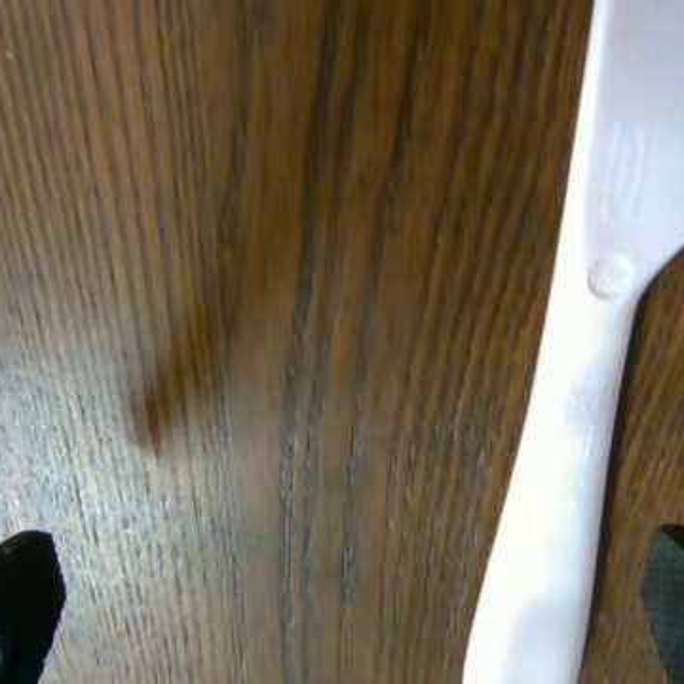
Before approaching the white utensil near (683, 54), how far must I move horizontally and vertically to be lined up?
right: 1.6 in and up: 2.8 in

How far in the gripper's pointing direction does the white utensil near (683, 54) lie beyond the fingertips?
0.5 in

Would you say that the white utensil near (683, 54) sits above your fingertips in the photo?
yes

